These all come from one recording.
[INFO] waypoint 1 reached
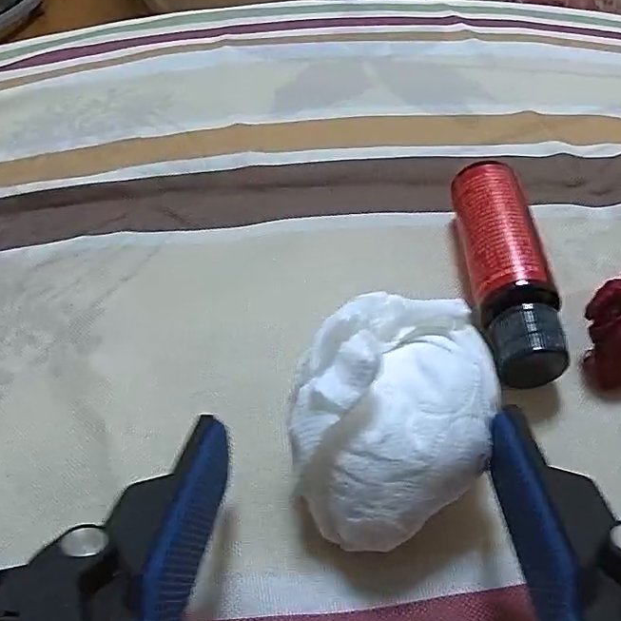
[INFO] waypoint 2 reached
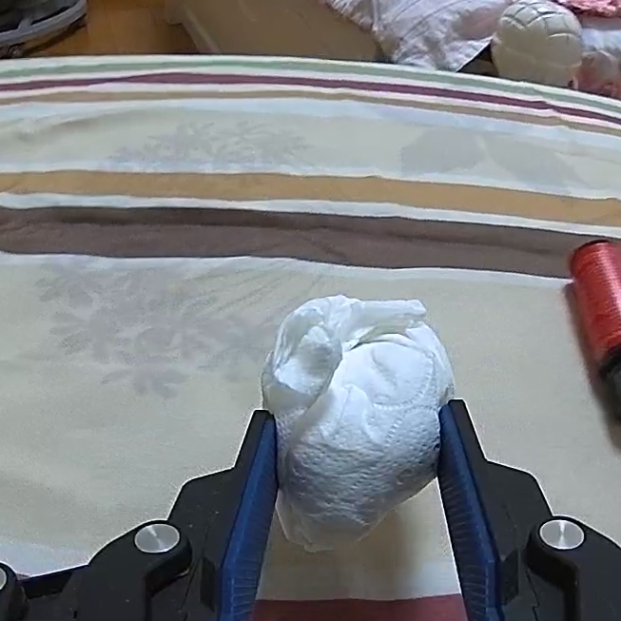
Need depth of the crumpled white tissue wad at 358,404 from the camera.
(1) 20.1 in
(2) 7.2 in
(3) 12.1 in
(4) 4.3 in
(4)
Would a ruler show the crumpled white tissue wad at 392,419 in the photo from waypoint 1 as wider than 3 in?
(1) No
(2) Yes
(1)
